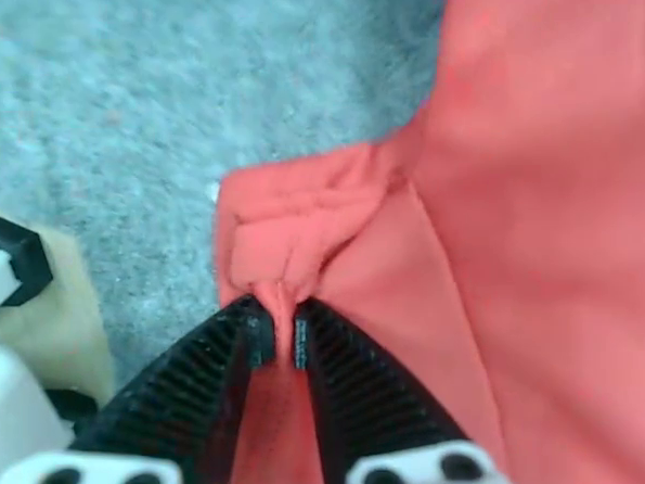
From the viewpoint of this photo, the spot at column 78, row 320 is 12.2 cm away.
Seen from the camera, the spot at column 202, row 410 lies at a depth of 9.1 cm.
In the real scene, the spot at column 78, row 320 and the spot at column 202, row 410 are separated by 5.1 cm, point to point.
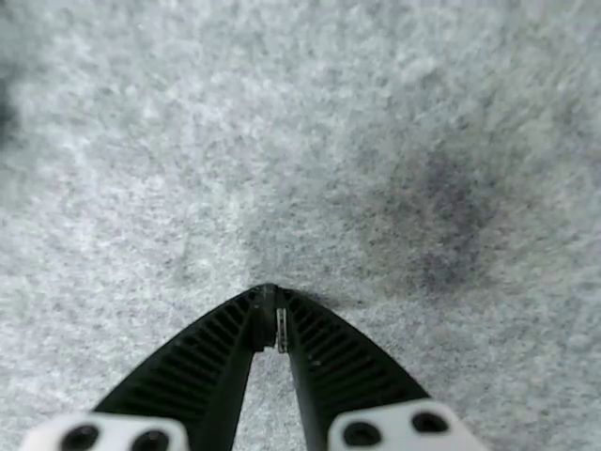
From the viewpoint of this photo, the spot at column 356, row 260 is 13.9 cm away.
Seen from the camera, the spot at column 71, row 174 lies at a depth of 13.0 cm.
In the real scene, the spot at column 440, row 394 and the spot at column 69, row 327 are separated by 13.9 cm, point to point.
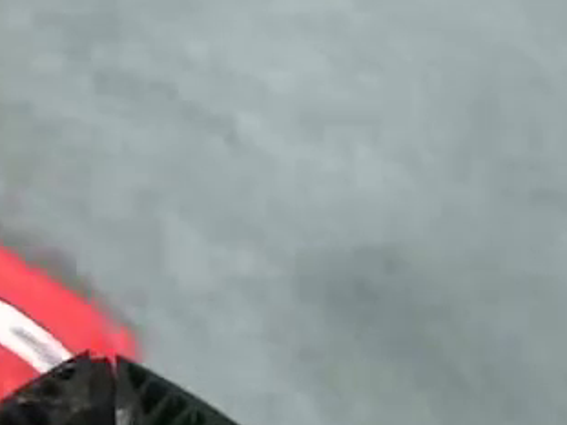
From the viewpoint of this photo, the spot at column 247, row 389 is 26.2 cm away.
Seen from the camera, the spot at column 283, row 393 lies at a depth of 26.6 cm.
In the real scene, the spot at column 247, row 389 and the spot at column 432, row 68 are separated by 12.5 cm, point to point.
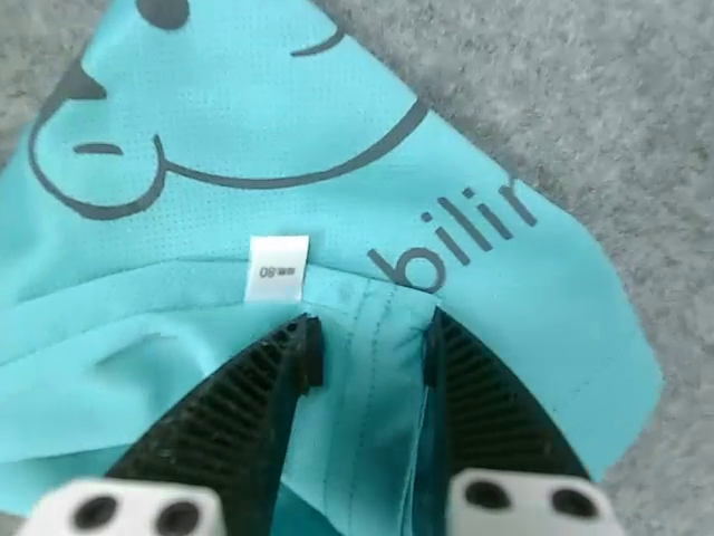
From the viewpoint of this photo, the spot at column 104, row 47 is 12.1 cm away.
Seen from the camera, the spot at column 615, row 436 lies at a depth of 13.7 cm.
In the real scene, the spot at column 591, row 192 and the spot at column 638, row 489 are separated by 10.9 cm, point to point.
